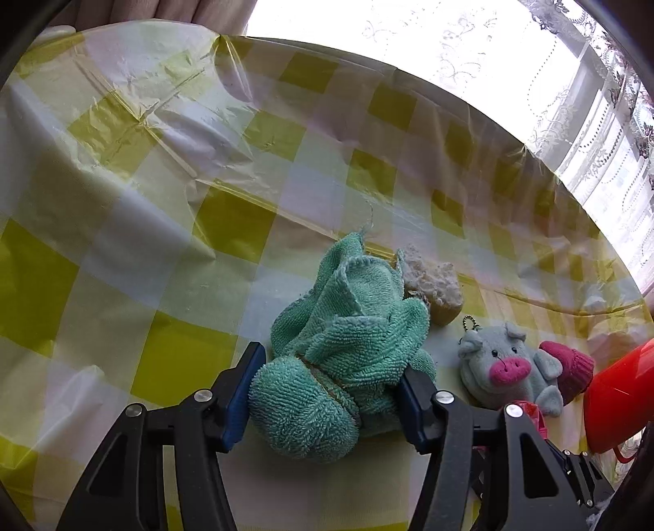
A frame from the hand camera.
Q: Say which is nearer to the lens: the spot at pixel (527, 333) or the green towel @ (348, 339).
A: The green towel @ (348, 339) is closest.
Q: Say which is nearer to the lens: the spot at pixel (361, 382) or the spot at pixel (446, 248).
A: The spot at pixel (361, 382) is closest.
Q: Say which is nearer to the lens: the spot at pixel (259, 141) or the spot at pixel (505, 146).
A: The spot at pixel (259, 141) is closest.
Q: How far away from the viewer does the spot at pixel (216, 91) sit?
A: Looks like 17.6 centimetres.
Q: So how far is the spot at pixel (527, 333) from the green towel @ (348, 339)?
A: The distance is about 27.1 centimetres.
Q: From the spot at pixel (361, 382), how far is the spot at pixel (505, 146)?
A: Estimated: 41.1 centimetres.
